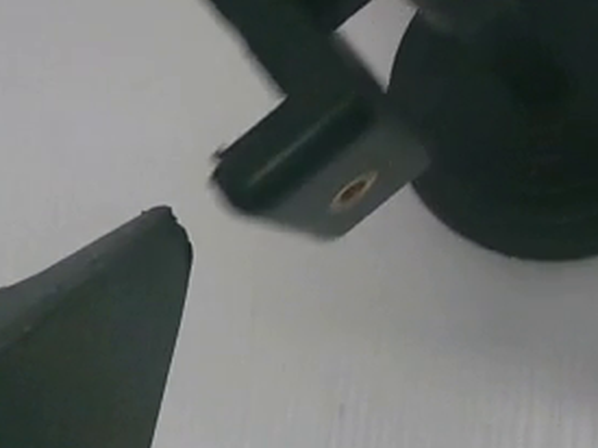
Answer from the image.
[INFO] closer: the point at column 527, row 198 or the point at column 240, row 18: point at column 240, row 18
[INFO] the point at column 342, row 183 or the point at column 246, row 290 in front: point at column 342, row 183
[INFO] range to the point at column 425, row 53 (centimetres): 29.7
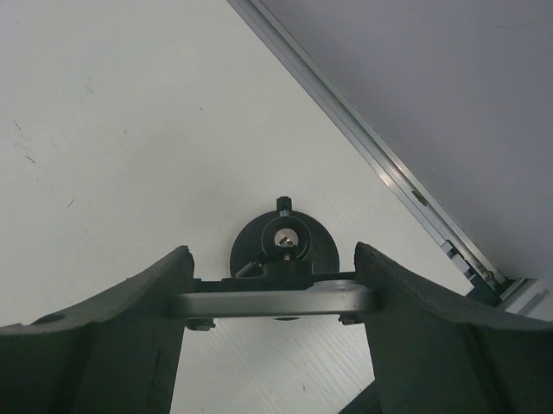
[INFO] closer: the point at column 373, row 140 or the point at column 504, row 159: point at column 504, row 159
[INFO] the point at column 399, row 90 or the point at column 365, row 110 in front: point at column 399, row 90
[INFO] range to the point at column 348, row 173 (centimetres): 37.3
